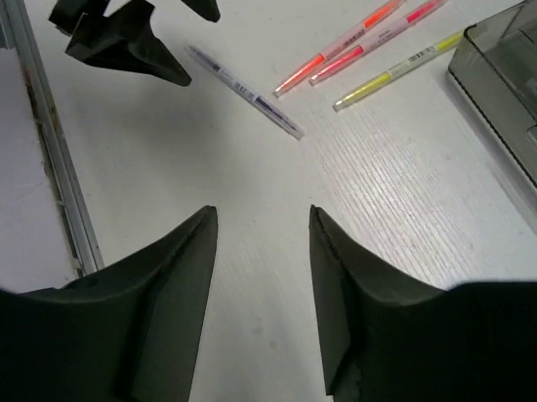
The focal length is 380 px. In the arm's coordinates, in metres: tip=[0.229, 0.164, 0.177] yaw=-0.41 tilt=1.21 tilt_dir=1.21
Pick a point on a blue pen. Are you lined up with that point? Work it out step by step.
Blue pen: at (256, 100)
Spot straight below the gripper: (297, 259)
Gap right in the picture ≈ -0.037 m
Gap up in the picture ≈ 0.142 m
Picture right, in the arm's axes = (cos(yaw), sin(yaw)) = (cos(-0.41), sin(-0.41)) = (0.917, -0.399)
Picture up, in the arm's axes = (-sin(yaw), cos(yaw)) = (0.399, 0.917)
Move = gap right * picture right + gap up * picture up = -0.037 * (0.917, -0.399) + 0.142 * (0.399, 0.917) = (0.023, 0.145) m
New position = tip + move = (0.229, 0.164) + (0.023, 0.145) = (0.252, 0.309) m
Distance to move = sqrt(0.023^2 + 0.145^2) = 0.147 m
Lined up (within 0.02 m)? 0.147 >= 0.02, so no
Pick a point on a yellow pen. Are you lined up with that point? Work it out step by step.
Yellow pen: at (367, 89)
Spot straight below the gripper: (297, 259)
Gap right in the picture ≈ 0.062 m
Gap up in the picture ≈ 0.143 m
Picture right, in the arm's axes = (cos(yaw), sin(yaw)) = (cos(-0.41), sin(-0.41)) = (0.917, -0.399)
Picture up, in the arm's axes = (-sin(yaw), cos(yaw)) = (0.399, 0.917)
Move = gap right * picture right + gap up * picture up = 0.062 * (0.917, -0.399) + 0.143 * (0.399, 0.917) = (0.114, 0.106) m
New position = tip + move = (0.229, 0.164) + (0.114, 0.106) = (0.343, 0.270) m
Distance to move = sqrt(0.114^2 + 0.106^2) = 0.156 m
Lined up (within 0.02 m)? 0.156 >= 0.02, so no
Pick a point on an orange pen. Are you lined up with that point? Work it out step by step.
Orange pen: at (394, 2)
Spot straight below the gripper: (297, 259)
Gap right in the picture ≈ 0.093 m
Gap up in the picture ≈ 0.232 m
Picture right, in the arm's axes = (cos(yaw), sin(yaw)) = (cos(-0.41), sin(-0.41)) = (0.917, -0.399)
Picture up, in the arm's axes = (-sin(yaw), cos(yaw)) = (0.399, 0.917)
Move = gap right * picture right + gap up * picture up = 0.093 * (0.917, -0.399) + 0.232 * (0.399, 0.917) = (0.178, 0.176) m
New position = tip + move = (0.229, 0.164) + (0.178, 0.176) = (0.407, 0.340) m
Distance to move = sqrt(0.178^2 + 0.176^2) = 0.250 m
Lined up (within 0.02 m)? 0.250 >= 0.02, so no
